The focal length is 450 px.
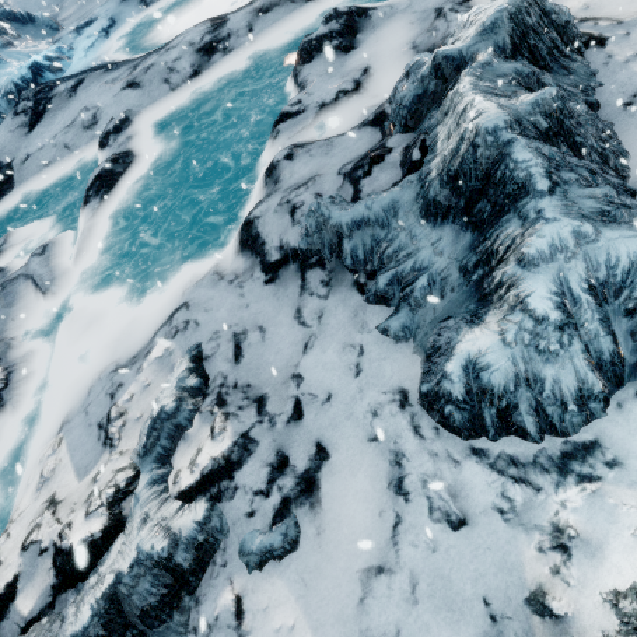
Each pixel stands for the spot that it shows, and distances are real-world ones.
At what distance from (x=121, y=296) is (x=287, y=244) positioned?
3209 mm

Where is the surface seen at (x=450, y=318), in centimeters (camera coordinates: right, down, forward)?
(111, 0, 365)

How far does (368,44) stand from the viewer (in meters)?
7.37

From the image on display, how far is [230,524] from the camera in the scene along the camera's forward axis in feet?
12.1

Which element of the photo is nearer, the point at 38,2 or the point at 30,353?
the point at 30,353

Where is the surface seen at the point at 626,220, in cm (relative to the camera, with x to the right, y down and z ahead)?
(223, -70, 307)

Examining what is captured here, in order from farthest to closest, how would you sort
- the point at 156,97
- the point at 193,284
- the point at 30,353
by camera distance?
the point at 156,97, the point at 30,353, the point at 193,284

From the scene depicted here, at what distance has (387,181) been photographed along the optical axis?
449cm

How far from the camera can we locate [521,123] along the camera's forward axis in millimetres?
3373

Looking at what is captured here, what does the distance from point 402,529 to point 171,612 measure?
1932 millimetres

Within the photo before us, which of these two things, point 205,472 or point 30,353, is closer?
point 205,472

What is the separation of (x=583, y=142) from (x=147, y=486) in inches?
189

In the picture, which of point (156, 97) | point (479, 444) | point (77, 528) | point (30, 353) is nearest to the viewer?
point (479, 444)

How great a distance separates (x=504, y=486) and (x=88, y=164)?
1092 cm

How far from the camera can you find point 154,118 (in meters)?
10.2

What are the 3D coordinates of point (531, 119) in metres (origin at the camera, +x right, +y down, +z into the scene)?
(1.69, -1.57, 3.45)

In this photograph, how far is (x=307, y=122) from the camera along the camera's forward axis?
271 inches

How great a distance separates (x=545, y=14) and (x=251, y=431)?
5.06 meters

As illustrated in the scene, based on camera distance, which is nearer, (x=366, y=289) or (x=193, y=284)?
(x=366, y=289)

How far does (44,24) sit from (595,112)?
2192cm

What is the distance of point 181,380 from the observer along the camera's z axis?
471 cm

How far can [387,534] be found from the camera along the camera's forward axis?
125 inches

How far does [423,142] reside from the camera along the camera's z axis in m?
4.27
